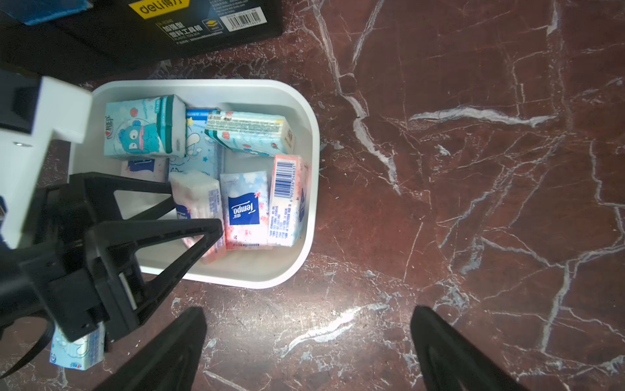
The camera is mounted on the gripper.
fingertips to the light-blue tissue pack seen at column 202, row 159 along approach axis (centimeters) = 15.8
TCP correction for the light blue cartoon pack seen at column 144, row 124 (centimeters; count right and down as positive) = (-15.8, -4.9)
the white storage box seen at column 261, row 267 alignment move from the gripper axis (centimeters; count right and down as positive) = (-4.3, 5.8)
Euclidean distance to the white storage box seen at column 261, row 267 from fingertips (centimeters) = 11.3
